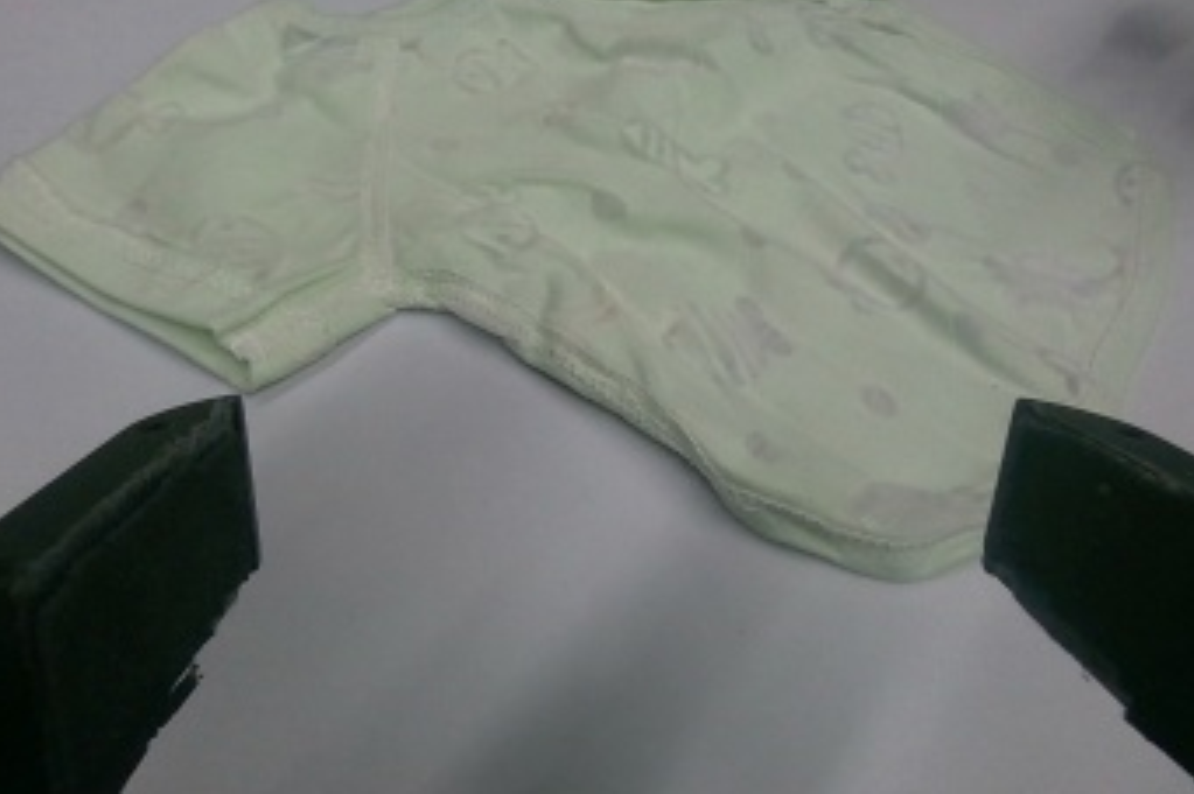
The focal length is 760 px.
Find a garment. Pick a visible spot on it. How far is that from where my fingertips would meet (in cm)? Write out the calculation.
Where the fingertips would meet: pixel (618, 425), depth ≈ 11.4 cm
Garment: pixel (674, 162), depth ≈ 20.8 cm
Forward = object depth - fingertip depth = 20.8 - 11.4 = 9.4 cm
Right of the fingertips ≈ 2.3 cm
Down from the fingertips ≈ -6.6 cm
Distance = √(forward² + right² + down²) = √(9.4² + 2.3² + (-6.6)²) = 11.7 cm
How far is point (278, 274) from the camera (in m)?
0.175
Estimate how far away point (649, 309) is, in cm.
17.7
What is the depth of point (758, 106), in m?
0.231
